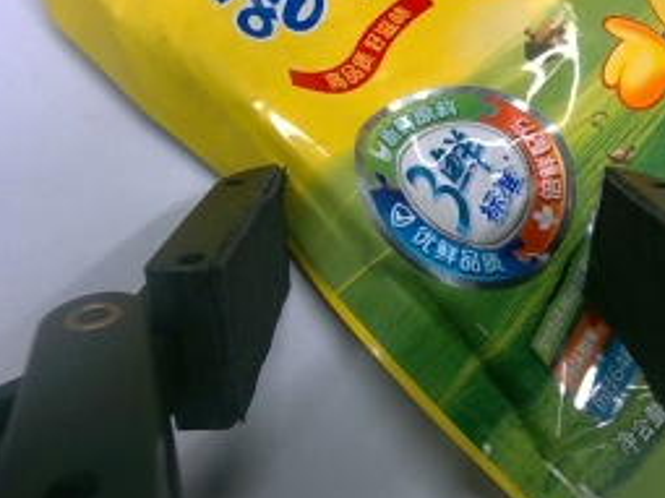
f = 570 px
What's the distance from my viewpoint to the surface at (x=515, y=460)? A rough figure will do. 9 cm
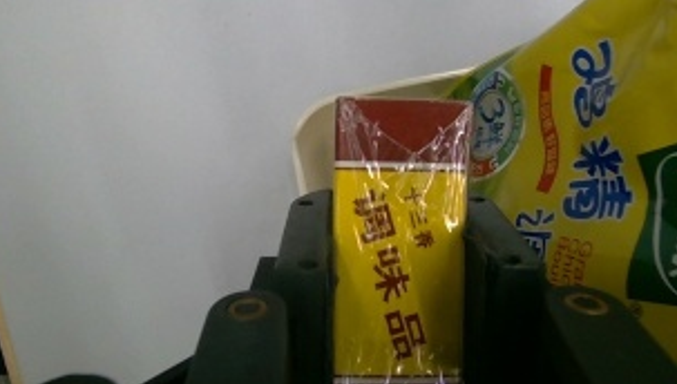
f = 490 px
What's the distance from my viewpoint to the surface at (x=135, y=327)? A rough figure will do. 25 cm
